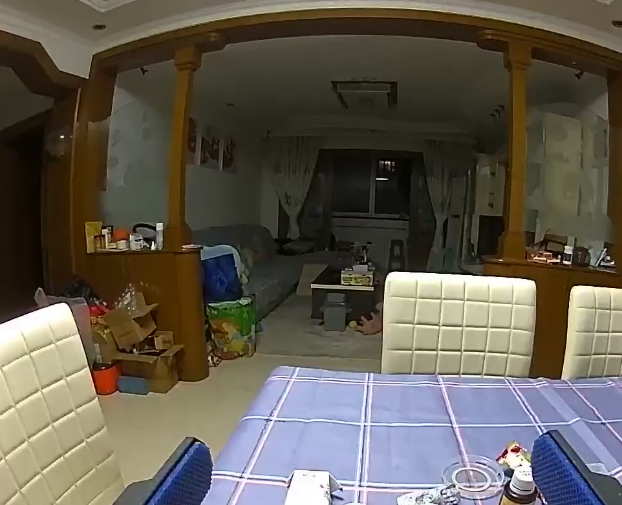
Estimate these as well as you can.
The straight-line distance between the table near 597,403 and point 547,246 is 2.00 meters.
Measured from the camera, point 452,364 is 0.92 meters away.
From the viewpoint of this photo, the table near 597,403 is 0.61 meters away.
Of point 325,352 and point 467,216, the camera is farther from point 467,216.
